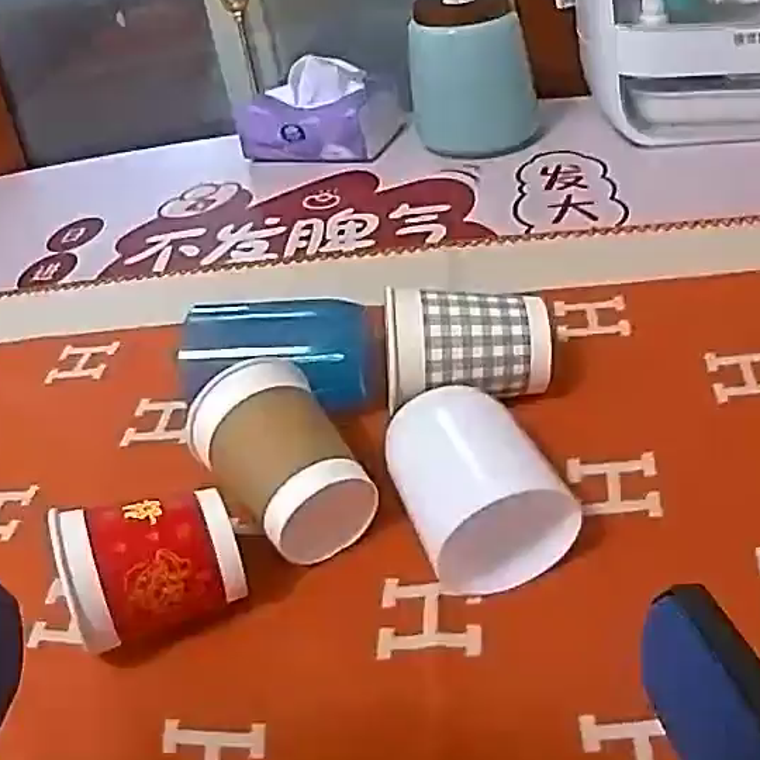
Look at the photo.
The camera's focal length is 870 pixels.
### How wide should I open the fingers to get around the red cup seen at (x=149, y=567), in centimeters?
Roughly 8.3 centimeters.

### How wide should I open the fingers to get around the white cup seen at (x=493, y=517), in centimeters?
Roughly 6.6 centimeters.

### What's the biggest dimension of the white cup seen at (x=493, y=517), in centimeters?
Roughly 10.6 centimeters.

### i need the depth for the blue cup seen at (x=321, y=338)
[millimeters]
The blue cup seen at (x=321, y=338) sits about 497 millimeters away.

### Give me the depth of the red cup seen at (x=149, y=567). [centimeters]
37.8 centimeters, roughly.

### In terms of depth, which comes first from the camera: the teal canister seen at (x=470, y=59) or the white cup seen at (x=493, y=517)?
The white cup is closer to the camera.

